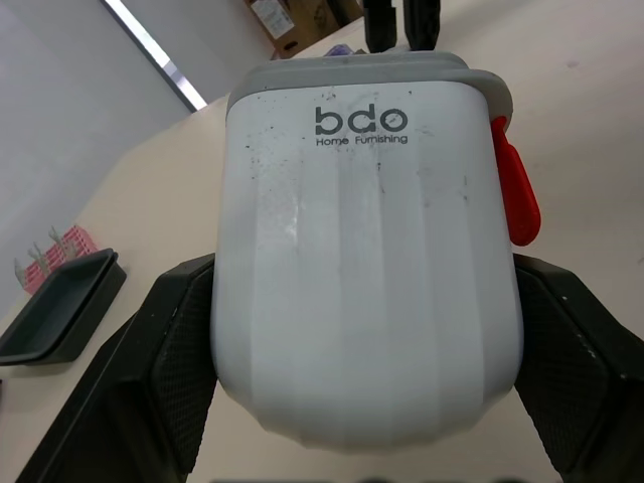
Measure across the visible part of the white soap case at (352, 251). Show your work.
True span ≈ 5.8 cm
Edges: (215, 258), (510, 244)
Apparent span = √((510 − 215)² + (258 − 244)²) = 295 px
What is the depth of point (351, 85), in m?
0.086
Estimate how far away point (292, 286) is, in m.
0.071
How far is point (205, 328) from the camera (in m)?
0.079
